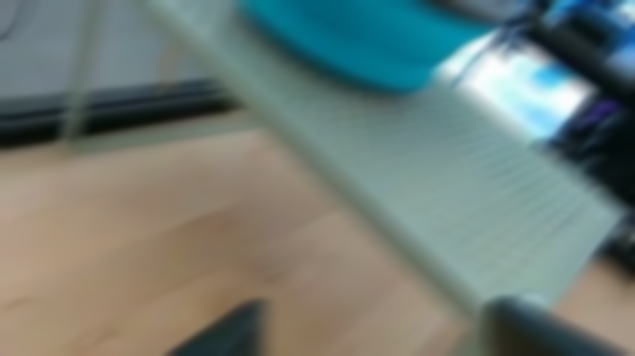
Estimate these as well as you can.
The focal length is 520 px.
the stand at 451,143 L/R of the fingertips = Right.
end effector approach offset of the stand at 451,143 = 21 cm.
